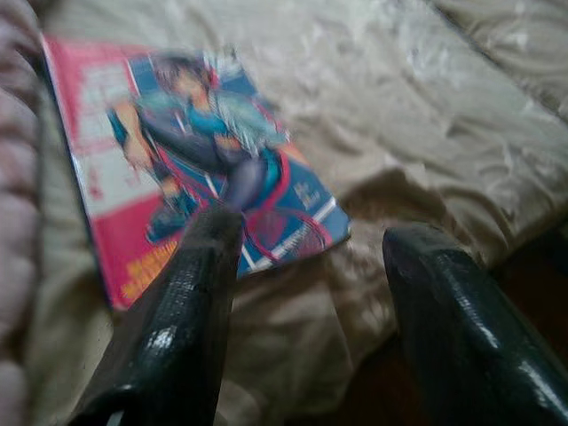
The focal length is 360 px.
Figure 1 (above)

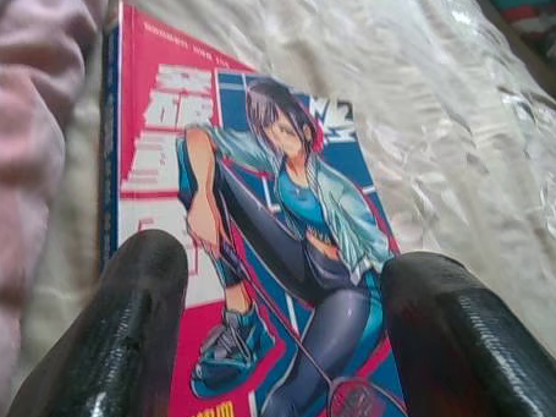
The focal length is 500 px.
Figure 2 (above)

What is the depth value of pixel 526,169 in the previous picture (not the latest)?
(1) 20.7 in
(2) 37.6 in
1
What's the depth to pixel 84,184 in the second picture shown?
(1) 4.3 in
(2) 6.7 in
2
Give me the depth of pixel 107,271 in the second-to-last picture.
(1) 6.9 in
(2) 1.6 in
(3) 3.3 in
1
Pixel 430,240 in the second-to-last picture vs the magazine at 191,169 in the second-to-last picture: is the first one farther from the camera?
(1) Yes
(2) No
2
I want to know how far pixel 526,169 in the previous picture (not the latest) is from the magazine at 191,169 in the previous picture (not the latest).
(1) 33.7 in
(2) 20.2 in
2
